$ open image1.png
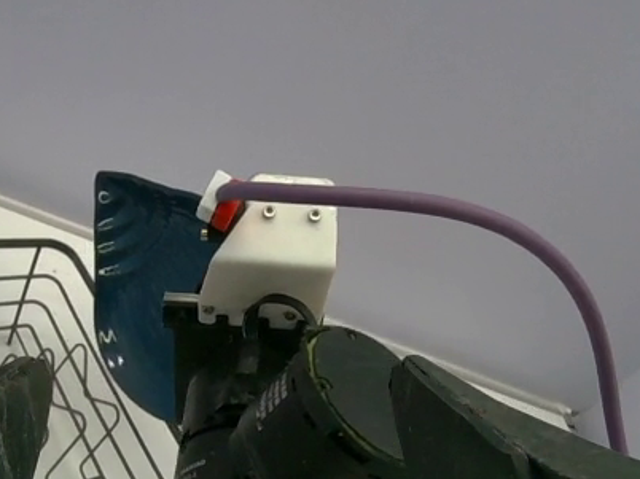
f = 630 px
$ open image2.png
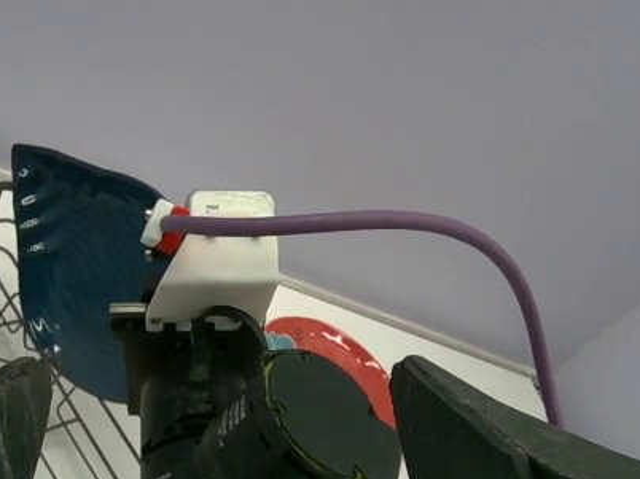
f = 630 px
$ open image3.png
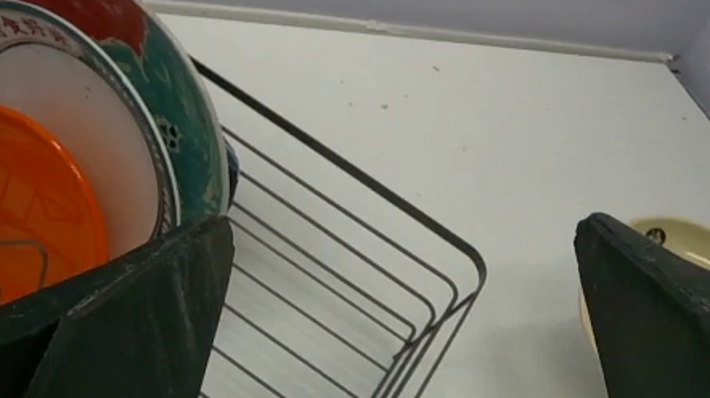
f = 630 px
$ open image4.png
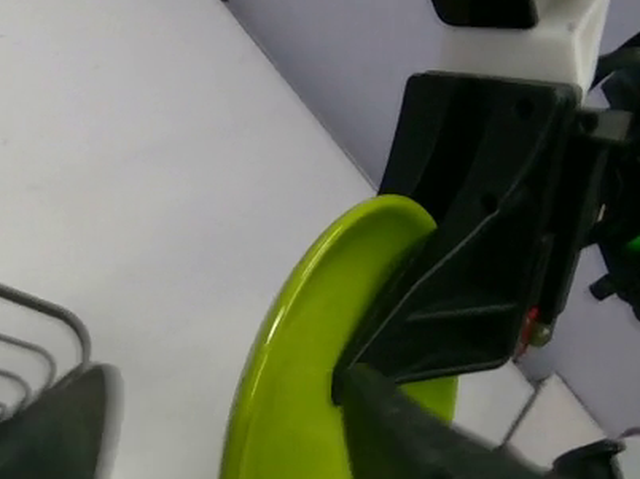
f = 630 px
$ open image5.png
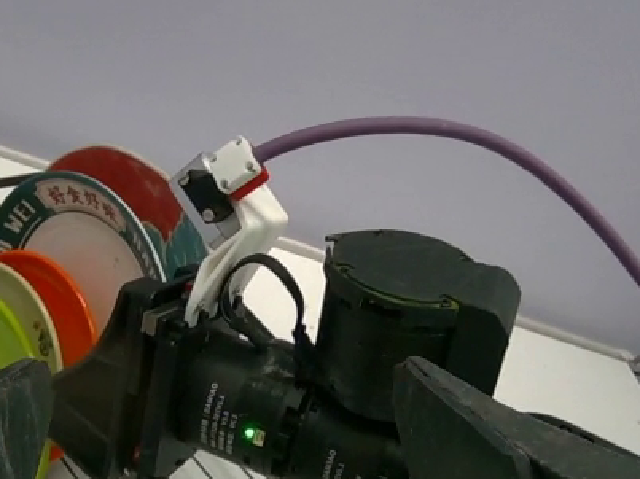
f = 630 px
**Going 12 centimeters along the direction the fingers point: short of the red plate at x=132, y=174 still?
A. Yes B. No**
A

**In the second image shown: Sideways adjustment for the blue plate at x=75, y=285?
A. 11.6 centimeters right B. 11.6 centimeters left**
B

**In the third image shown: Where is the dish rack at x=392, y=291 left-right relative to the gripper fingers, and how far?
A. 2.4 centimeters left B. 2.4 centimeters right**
A

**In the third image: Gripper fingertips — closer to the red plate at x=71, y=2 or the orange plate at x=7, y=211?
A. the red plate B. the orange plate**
A

